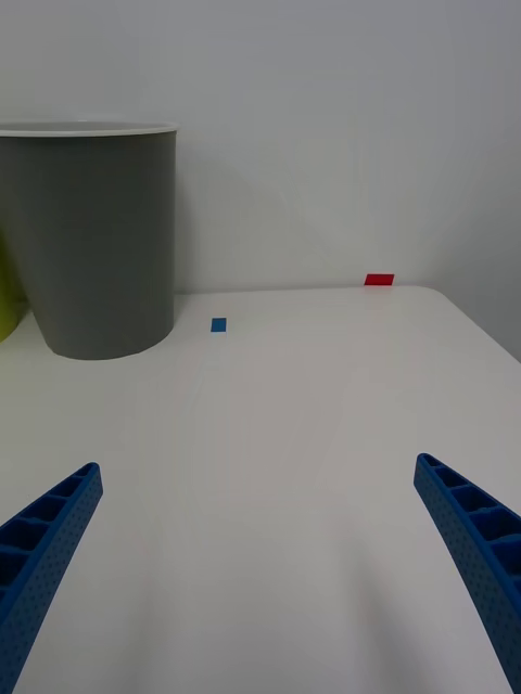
**Depth check: which is nearer the camera, the spot at pixel column 323, row 668 or the gray bin at column 92, row 239? Don't guess: give missing if it isn't shown.**
spot at pixel column 323, row 668

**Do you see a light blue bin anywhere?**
no

